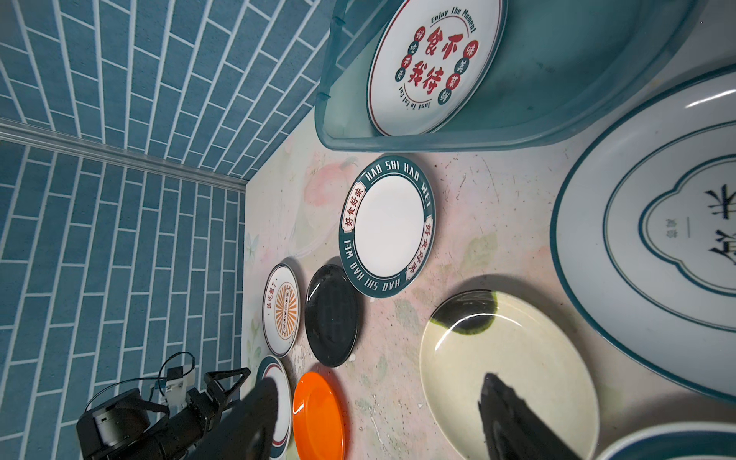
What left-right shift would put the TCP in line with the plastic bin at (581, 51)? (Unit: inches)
right by 7.2
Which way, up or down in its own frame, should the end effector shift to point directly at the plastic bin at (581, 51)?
up
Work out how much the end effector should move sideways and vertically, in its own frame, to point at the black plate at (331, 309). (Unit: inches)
left by 2.6, down by 8.1
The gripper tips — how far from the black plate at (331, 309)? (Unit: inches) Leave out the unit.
13.9
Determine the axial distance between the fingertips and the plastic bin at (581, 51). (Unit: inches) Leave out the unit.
8.0
